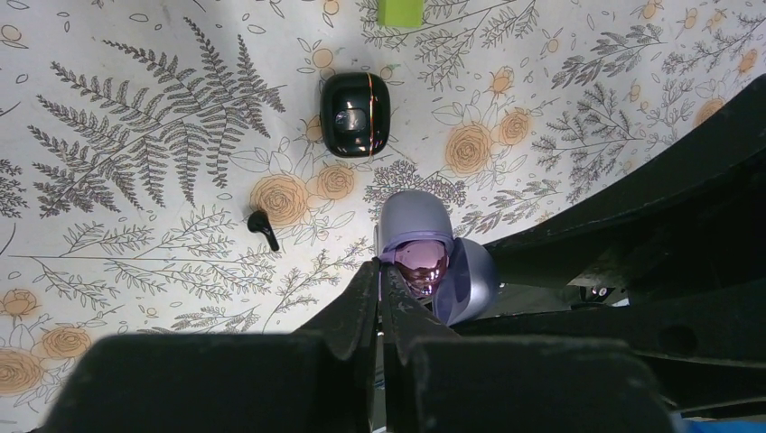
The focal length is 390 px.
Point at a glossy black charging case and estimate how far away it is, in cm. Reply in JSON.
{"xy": [355, 101], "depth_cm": 23.6}
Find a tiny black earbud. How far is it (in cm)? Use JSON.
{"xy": [259, 225], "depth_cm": 25.8}
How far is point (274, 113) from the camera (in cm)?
24.6
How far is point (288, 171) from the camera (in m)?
0.264
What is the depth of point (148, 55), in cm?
21.3
